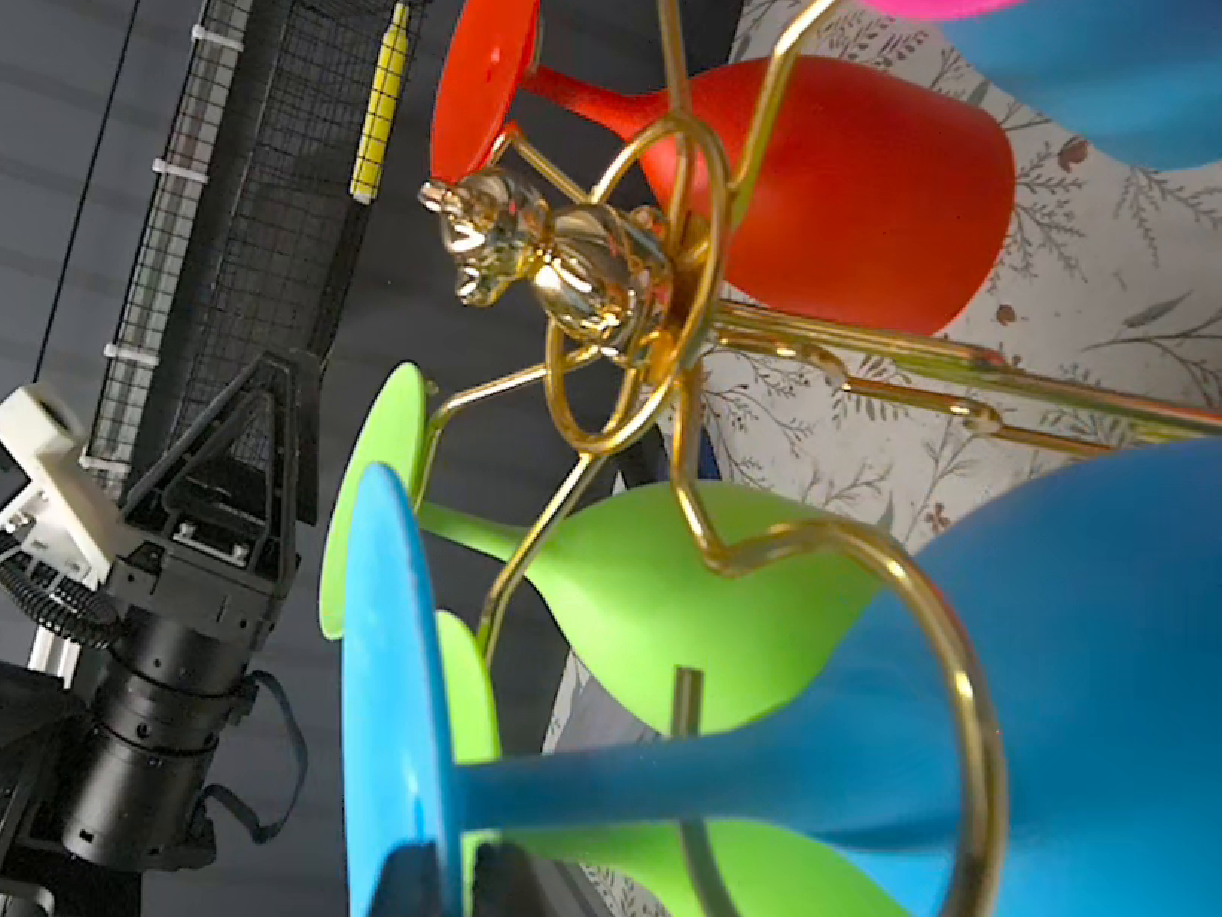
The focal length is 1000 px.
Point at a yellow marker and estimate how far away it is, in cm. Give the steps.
Pixel: (401, 34)
Edges: (360, 203), (404, 4)
Size in pixels = √((404 − 360)² + (203 − 4)²) = 204 px
Actual size ≈ 11.7 cm
Distance from the camera = focal length × actual size / size in pixels = 1000 × 11.7 / 204 = 57.4 cm
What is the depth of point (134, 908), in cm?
40.8
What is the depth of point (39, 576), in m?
0.411
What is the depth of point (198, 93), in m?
0.694
